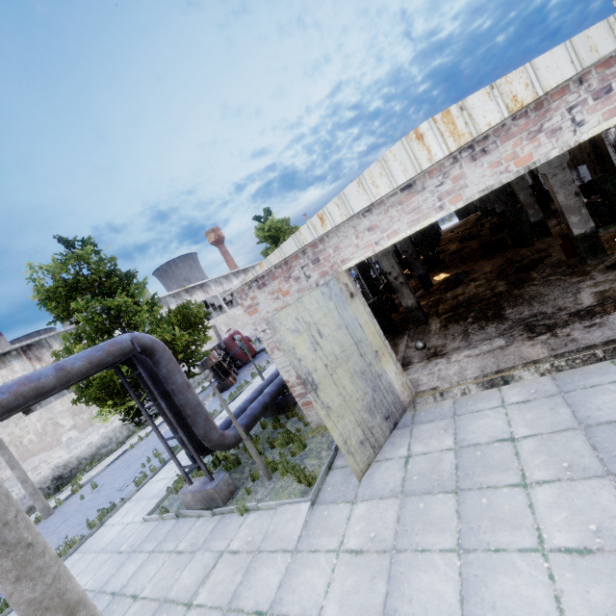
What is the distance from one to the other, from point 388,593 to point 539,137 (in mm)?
7780

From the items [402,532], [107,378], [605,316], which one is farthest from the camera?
[107,378]

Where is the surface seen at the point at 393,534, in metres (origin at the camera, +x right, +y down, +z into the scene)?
(1.38, 3.66, 4.98)

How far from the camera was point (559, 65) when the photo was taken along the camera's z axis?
504 centimetres

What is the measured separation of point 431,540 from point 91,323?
33.8 ft

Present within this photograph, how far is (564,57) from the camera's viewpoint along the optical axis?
4.98m

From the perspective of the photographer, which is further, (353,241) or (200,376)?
(200,376)

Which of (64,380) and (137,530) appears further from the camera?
(137,530)

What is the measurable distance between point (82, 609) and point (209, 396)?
2145cm

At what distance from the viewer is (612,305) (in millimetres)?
7383

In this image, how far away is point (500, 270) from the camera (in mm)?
14406

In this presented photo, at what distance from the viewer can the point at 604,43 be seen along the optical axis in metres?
4.77

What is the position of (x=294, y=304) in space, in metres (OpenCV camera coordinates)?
(-0.29, -0.07, 6.50)

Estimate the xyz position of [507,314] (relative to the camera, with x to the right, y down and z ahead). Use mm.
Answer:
(6393, 200, 9859)

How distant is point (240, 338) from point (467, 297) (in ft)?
34.7

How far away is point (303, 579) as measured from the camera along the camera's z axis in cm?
507

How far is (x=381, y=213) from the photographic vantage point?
705 centimetres

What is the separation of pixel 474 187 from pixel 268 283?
5.51 m

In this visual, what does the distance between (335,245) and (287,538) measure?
6.40m

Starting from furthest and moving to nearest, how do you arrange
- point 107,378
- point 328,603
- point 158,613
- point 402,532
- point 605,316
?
point 107,378 → point 605,316 → point 158,613 → point 402,532 → point 328,603

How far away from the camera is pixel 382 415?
722 centimetres

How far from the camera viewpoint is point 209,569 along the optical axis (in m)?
6.37

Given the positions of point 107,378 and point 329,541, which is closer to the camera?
point 329,541
